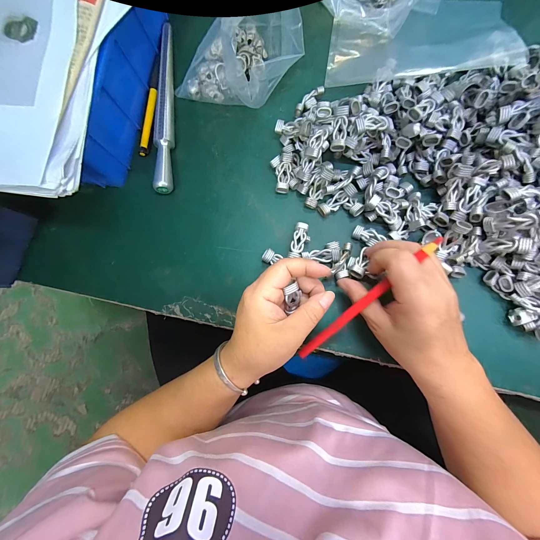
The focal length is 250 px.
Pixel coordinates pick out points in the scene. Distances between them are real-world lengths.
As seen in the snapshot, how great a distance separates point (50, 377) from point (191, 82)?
1412 millimetres

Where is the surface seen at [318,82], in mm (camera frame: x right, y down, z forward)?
(60, -234, 313)

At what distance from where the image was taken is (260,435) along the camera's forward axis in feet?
0.70

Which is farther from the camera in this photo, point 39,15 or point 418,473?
point 39,15

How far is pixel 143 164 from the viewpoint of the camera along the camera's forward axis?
0.32 meters

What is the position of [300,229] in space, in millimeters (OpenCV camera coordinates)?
(34, -46, 282)

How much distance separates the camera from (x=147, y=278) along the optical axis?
0.30 meters

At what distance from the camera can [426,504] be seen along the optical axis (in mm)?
183

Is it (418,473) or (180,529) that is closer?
(180,529)

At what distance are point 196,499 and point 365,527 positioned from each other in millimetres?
120

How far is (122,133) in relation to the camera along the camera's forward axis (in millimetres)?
292

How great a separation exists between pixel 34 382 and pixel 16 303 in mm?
374

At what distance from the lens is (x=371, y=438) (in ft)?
0.78

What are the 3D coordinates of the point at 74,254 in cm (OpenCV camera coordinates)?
(-23.9, -1.9, 30.6)

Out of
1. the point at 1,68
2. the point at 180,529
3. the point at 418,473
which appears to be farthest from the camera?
the point at 1,68

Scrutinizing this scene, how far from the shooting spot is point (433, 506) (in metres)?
0.18

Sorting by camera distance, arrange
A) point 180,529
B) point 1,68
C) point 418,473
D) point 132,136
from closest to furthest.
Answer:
point 180,529 < point 418,473 < point 1,68 < point 132,136

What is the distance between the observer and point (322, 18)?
12.74 inches

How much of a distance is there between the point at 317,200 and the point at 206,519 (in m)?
0.28

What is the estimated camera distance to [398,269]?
0.20 metres

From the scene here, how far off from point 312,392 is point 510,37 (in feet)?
1.60

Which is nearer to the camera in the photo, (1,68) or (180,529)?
(180,529)

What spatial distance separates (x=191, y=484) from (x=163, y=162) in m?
0.31
